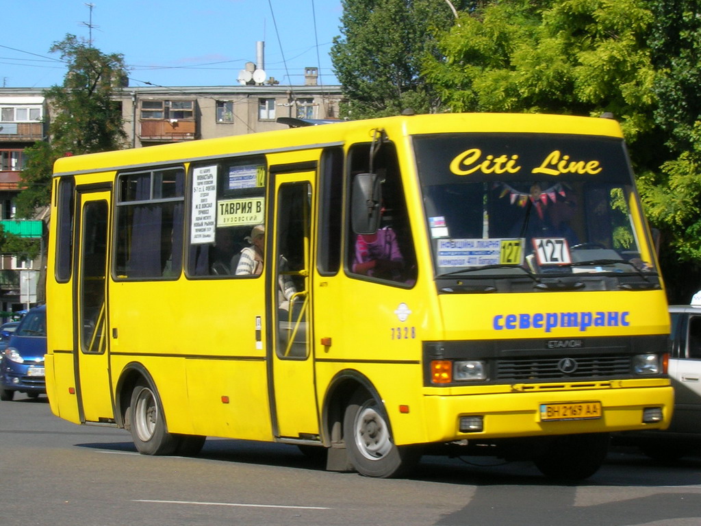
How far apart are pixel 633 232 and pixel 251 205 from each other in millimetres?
3471

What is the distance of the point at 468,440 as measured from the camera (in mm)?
9586

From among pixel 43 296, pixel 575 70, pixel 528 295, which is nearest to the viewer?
pixel 528 295

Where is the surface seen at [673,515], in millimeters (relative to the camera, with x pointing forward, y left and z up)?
(8297, -2156, -1681)

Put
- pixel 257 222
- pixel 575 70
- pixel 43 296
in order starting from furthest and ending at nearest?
pixel 43 296, pixel 575 70, pixel 257 222

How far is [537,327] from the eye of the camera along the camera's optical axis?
9.34 meters

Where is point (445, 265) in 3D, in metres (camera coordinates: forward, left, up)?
(9.31, -0.71, -0.02)

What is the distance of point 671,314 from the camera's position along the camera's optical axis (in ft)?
41.4

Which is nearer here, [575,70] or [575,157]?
[575,157]

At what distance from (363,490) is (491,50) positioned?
663 inches

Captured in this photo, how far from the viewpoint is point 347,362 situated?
396 inches

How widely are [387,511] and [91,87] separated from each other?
56364 mm

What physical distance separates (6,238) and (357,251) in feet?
237

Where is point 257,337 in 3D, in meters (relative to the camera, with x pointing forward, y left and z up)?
(11.14, 0.84, -0.66)

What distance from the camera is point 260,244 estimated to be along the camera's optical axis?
11195 mm

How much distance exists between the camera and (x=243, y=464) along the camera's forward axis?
12156mm

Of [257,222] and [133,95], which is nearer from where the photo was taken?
[257,222]

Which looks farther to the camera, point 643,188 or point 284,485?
point 643,188

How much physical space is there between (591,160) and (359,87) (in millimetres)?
49778

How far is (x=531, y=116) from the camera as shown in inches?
399

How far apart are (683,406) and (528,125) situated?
3.80 metres

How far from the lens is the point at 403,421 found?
369 inches

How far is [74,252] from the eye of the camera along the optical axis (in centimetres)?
1398
